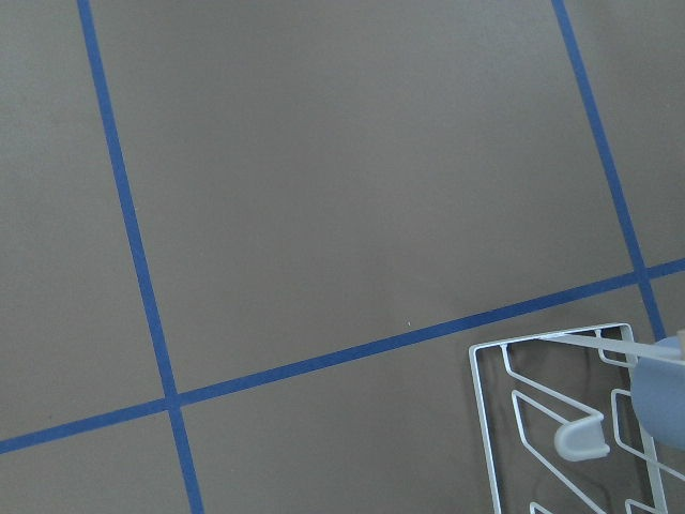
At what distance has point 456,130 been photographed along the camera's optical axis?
0.429 meters

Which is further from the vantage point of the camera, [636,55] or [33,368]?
[636,55]

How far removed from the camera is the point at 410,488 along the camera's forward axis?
40.4cm

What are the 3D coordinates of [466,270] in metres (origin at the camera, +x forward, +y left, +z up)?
(0.418, -0.104, -0.010)

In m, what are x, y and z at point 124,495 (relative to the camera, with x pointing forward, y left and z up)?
(0.401, 0.176, -0.191)

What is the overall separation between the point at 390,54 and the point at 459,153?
10.6cm

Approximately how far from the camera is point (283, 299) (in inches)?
16.32

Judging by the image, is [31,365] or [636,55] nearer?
[31,365]

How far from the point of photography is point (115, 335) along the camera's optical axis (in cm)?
41.0

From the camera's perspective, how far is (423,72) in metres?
0.432

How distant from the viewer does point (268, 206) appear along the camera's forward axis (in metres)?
0.421

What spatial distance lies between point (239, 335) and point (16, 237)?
0.672 feet

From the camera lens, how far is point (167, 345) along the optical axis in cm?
41.0

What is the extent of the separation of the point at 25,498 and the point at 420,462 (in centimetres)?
32.2

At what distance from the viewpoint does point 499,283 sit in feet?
1.371

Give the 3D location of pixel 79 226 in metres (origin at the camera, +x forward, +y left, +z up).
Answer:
(0.417, 0.220, 0.027)

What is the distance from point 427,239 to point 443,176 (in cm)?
5.6

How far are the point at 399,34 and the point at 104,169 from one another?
27.9cm

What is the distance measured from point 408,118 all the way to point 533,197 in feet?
0.416

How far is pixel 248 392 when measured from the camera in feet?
1.339
